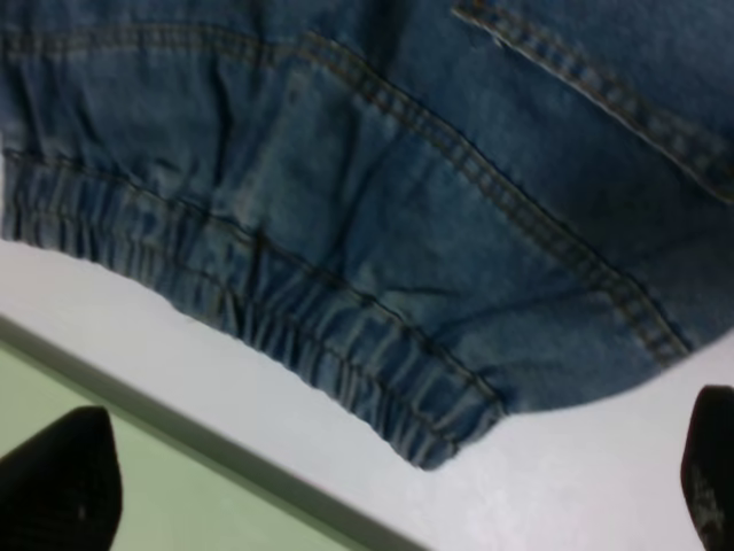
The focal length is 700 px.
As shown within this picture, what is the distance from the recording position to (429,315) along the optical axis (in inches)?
10.13

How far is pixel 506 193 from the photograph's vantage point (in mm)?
247

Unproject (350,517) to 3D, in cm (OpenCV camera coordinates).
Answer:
(-0.5, 9.7, 27.9)

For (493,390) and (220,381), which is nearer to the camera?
(493,390)

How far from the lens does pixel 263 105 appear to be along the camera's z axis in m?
0.286

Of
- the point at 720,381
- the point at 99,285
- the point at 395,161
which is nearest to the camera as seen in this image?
the point at 720,381

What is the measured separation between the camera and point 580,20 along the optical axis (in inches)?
9.30

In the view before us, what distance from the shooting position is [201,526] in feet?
1.001

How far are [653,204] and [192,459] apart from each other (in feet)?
0.702

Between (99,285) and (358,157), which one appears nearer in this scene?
(358,157)

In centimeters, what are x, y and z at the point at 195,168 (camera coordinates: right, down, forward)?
(-7.2, -4.5, 30.1)

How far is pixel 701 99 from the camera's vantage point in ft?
0.730

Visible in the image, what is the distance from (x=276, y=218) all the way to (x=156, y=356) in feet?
0.315

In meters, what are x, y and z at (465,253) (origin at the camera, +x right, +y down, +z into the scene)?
(0.037, -0.007, 0.254)

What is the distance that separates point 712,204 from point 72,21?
11.35 inches

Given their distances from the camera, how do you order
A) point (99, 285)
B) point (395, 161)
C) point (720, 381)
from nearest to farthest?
point (720, 381) < point (395, 161) < point (99, 285)

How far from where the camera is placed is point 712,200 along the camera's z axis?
0.722ft

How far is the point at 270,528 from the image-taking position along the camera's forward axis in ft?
0.953

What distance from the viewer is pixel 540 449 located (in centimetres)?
24.6

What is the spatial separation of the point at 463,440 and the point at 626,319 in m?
0.072

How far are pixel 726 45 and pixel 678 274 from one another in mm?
73

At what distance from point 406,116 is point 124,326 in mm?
167

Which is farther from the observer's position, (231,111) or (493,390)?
(231,111)
